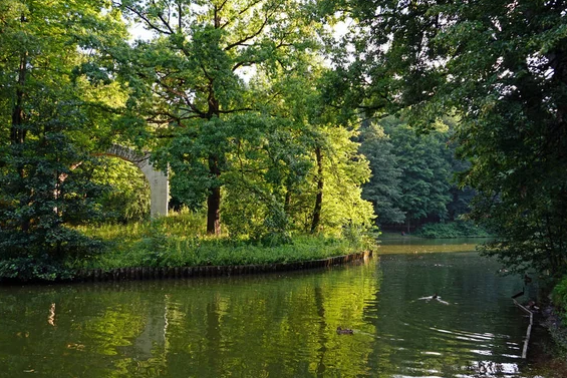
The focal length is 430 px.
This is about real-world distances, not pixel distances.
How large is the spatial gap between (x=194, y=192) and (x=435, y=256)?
16.5 meters

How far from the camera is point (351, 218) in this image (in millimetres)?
23756

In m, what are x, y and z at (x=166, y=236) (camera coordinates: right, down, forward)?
(-4.21, 1.69, 15.33)

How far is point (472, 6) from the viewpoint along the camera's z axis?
8.38m

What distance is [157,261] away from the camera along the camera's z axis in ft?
46.9

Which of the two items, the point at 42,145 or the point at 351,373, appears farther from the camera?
the point at 42,145

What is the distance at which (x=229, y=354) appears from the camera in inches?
268

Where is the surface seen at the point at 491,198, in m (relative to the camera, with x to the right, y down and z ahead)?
(6.05, 0.26, 12.49)

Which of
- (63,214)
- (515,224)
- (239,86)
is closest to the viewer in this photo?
(515,224)

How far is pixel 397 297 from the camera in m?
12.3

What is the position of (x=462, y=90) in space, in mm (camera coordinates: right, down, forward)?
(3158, -1739, 7563)

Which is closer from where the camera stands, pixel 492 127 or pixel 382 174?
pixel 492 127

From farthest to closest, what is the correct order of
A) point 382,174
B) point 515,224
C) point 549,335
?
point 382,174 → point 515,224 → point 549,335

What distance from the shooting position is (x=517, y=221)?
425 inches

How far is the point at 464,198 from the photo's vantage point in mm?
54368

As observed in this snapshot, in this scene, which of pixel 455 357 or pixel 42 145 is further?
pixel 42 145

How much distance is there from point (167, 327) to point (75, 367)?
2.37 meters

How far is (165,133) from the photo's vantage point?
735 inches

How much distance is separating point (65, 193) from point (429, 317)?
428 inches

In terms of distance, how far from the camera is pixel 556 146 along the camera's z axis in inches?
308

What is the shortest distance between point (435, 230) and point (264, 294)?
41.8m

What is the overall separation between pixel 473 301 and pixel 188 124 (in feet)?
40.9

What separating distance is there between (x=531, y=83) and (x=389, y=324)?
5374 mm
